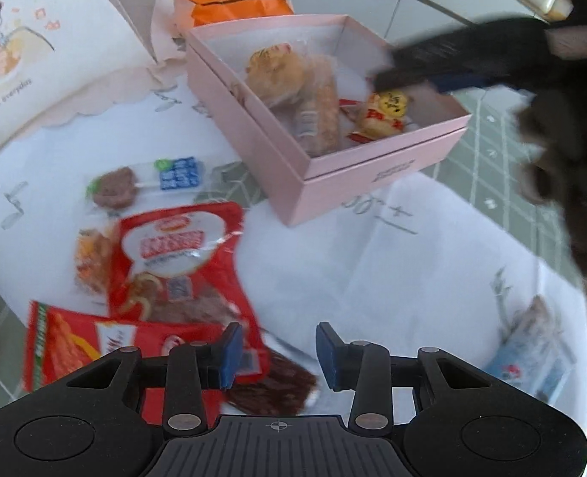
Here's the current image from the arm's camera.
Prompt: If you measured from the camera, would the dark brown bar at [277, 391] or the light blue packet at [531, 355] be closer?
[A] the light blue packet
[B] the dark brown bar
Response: [B] the dark brown bar

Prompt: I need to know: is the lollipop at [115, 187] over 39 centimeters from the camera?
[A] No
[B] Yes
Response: [A] No

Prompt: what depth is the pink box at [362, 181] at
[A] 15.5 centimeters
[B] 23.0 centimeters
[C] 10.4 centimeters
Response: [B] 23.0 centimeters

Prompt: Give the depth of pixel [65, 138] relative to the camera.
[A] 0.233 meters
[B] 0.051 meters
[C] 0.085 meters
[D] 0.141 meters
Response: [A] 0.233 meters

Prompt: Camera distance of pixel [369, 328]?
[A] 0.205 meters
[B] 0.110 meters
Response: [A] 0.205 meters

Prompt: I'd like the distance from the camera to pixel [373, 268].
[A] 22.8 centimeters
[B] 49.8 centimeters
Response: [A] 22.8 centimeters

